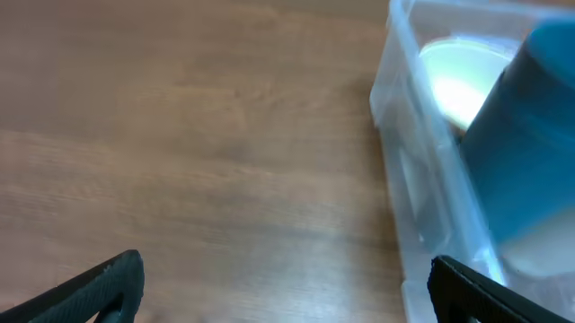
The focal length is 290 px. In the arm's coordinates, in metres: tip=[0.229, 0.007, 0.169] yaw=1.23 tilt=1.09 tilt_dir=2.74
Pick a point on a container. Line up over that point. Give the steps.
Container: pixel (488, 25)
Where the gripper would land: below the image
Gap right in the image ≈ 0.250 m
Gap up in the image ≈ 0.316 m
Image right, in the arm's axes = (cos(yaw), sin(yaw)) = (cos(1.23), sin(1.23)) = (0.334, 0.942)
Image up, in the arm's axes = (-sin(yaw), cos(yaw)) = (-0.942, 0.334)
Move = gap right × image right + gap up × image up = 0.250 × (0.334, 0.942) + 0.316 × (-0.942, 0.334) = (-0.214, 0.341) m
New position = tip + move = (0.229, 0.007) + (-0.214, 0.341) = (0.015, 0.348) m
Length of the move = √((-0.214)² + 0.341²) = 0.403 m
Lined up to begin with (within 0.02 m)? 0.403 ≥ 0.02, so no
